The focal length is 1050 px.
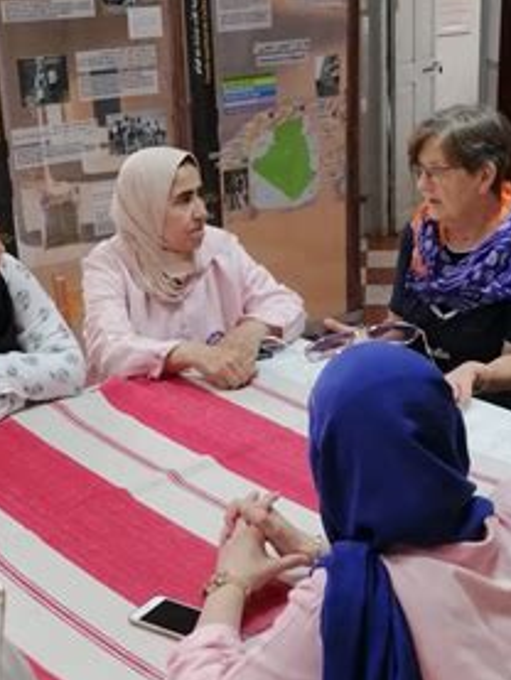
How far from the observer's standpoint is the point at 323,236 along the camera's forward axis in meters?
4.24

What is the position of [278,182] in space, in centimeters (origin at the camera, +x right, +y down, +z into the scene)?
(9, -60, 403)

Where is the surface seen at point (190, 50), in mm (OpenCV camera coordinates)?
(-223, -998, 3659)

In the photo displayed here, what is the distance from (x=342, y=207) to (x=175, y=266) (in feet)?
6.85

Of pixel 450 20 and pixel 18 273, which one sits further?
pixel 450 20

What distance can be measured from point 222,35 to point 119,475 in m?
2.44

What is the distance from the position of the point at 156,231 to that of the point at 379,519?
135 cm

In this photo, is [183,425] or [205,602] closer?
[205,602]

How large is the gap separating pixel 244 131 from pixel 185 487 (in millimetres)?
2479

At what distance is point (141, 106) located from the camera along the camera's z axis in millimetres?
3619

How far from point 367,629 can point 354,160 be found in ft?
11.2

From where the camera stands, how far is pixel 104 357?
2087 millimetres

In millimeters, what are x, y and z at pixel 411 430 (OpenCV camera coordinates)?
(146, 85, 983)

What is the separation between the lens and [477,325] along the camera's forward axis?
2321 millimetres

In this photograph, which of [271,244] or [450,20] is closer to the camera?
[271,244]

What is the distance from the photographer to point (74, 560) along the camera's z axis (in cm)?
141

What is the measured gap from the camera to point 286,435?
1774 mm

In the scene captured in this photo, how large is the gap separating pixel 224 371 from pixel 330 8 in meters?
2.44

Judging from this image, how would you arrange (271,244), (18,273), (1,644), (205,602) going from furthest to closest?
1. (271,244)
2. (18,273)
3. (205,602)
4. (1,644)

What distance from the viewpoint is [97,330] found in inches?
85.2

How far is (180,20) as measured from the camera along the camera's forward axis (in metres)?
3.63

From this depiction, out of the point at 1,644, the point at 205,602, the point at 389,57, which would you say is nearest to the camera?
the point at 1,644

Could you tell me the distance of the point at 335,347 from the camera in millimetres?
2144
